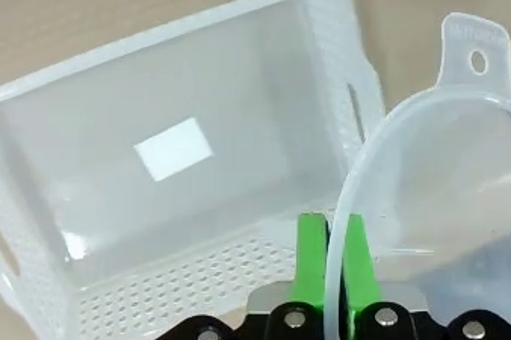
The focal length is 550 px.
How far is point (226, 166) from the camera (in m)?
0.430
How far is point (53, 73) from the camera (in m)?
0.316
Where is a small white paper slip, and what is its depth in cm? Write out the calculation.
Position in the image: (173, 147)
Edges: (144, 164), (204, 135)
Span in pixels = √((204 − 144)² + (164 − 135)²) = 67 px
Actual span ≈ 5.3 cm
Depth = focal length × actual span / span in pixels = 550 × 5.3 / 67 = 43.5 cm
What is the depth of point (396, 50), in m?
0.446
